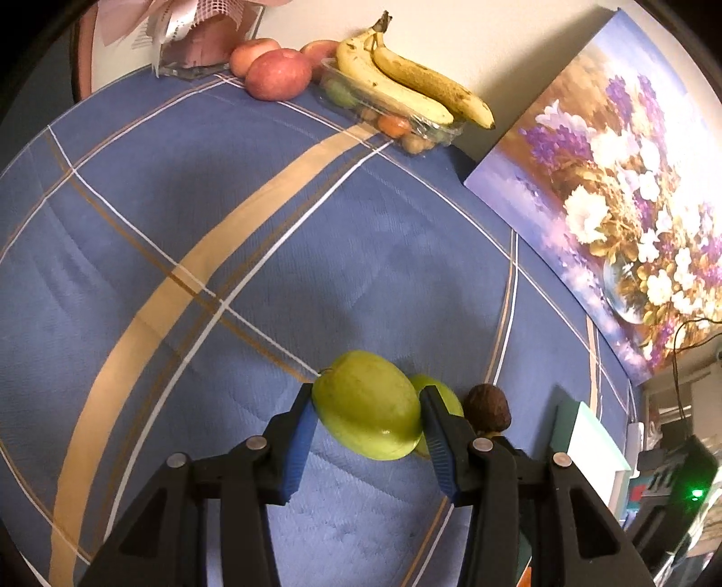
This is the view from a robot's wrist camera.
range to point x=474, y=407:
17.5 cm.
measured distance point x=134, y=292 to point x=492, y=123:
38.0 cm.
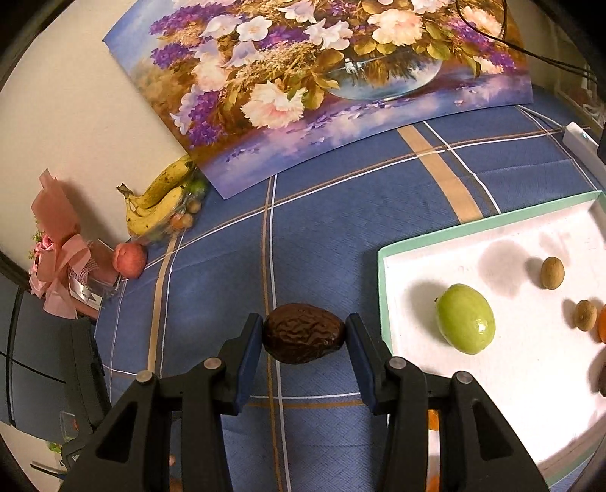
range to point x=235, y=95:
24.1 cm.
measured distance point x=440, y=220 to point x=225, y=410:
21.0 cm.
